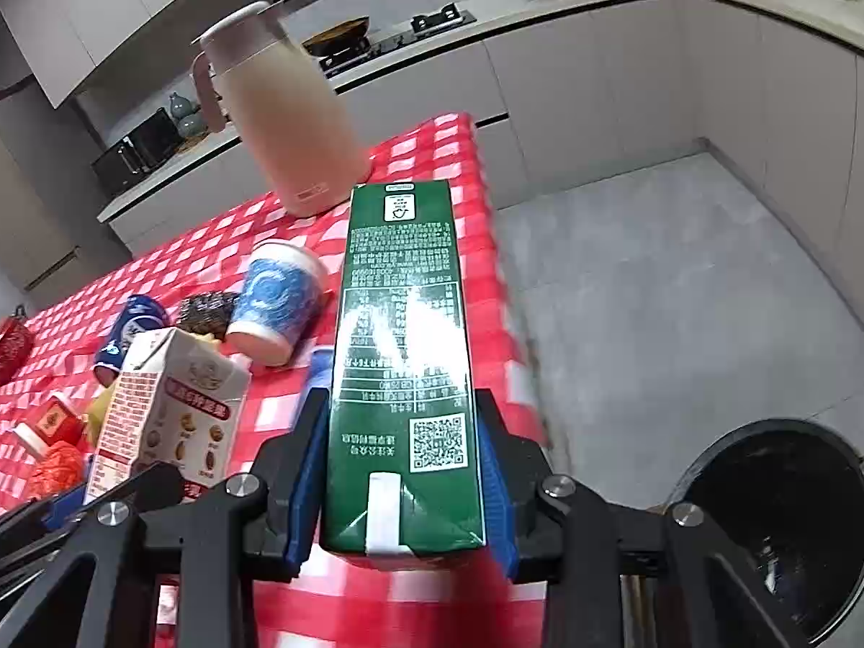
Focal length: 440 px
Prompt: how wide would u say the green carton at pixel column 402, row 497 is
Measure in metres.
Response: 0.04

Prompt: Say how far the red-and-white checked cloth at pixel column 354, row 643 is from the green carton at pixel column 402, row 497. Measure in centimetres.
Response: 15

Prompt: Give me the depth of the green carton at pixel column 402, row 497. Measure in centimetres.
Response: 9

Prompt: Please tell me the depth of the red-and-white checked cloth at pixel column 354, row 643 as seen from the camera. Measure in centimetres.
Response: 16

